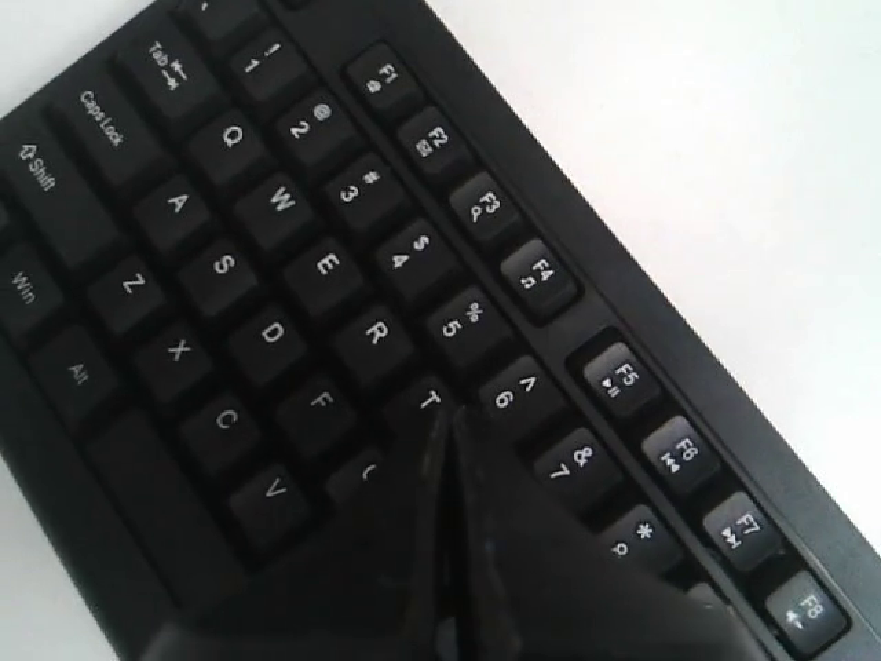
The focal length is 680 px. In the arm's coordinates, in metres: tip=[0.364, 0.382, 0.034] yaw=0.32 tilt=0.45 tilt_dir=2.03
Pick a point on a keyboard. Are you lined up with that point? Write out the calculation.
Keyboard: pixel (277, 263)
Going straight down, the gripper lands at: (451, 471)
Gap right in the picture: about -0.041 m
Gap up in the picture: about 0.045 m
Picture right, in the arm's axes = (cos(yaw), sin(yaw)) = (cos(0.32), sin(0.32)) = (0.949, 0.315)
Picture up, in the arm's axes = (-sin(yaw), cos(yaw)) = (-0.315, 0.949)
Move = gap right * picture right + gap up * picture up = -0.041 * (0.949, 0.315) + 0.045 * (-0.315, 0.949) = (-0.053, 0.030) m
Goal = tip + move = (0.364, 0.382) + (-0.053, 0.030) = (0.311, 0.412) m
Length of the move = sqrt((-0.053)^2 + 0.030^2) = 0.061 m
Lined up (within 0.02 m)? 0.061 >= 0.02, so no
